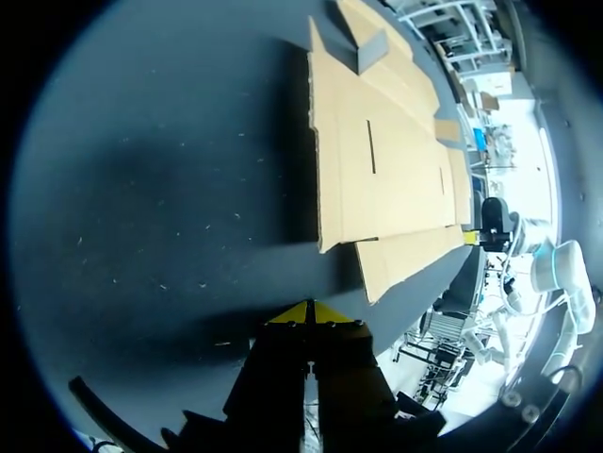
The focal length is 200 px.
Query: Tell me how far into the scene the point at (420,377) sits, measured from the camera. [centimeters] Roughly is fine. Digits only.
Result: 292
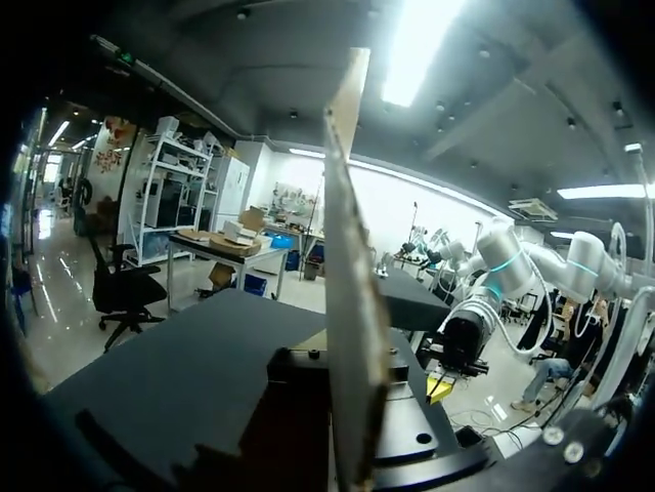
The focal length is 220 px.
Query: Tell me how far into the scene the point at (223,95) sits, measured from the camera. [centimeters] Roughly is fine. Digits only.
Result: 260
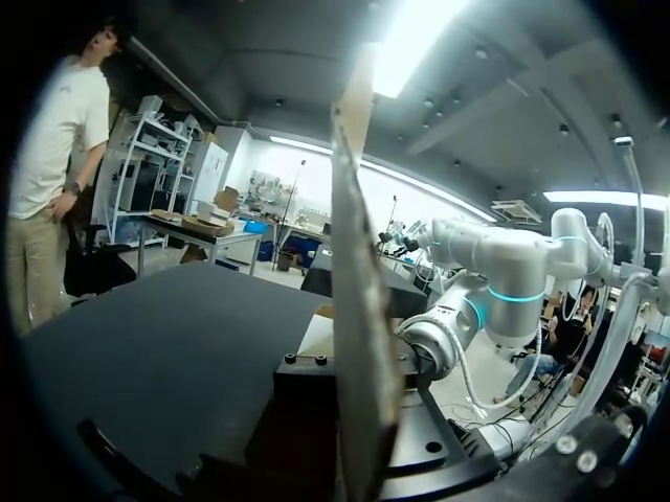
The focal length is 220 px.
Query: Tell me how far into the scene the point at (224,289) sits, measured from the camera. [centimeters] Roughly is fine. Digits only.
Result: 54
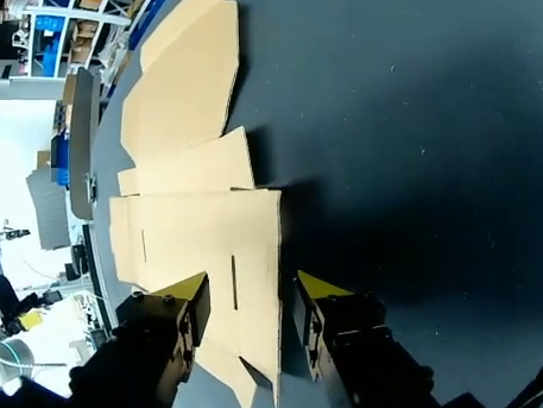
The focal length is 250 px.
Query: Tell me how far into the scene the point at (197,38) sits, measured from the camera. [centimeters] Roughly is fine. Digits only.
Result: 19
